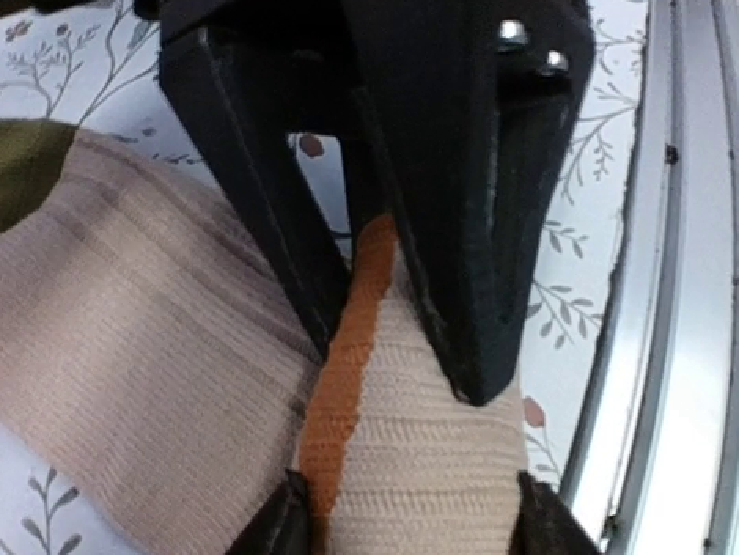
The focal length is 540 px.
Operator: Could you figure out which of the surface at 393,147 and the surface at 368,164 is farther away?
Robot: the surface at 368,164
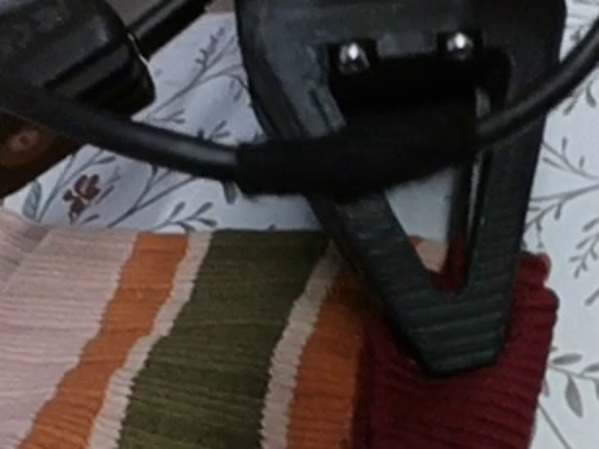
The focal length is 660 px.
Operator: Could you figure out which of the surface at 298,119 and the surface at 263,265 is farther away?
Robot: the surface at 263,265
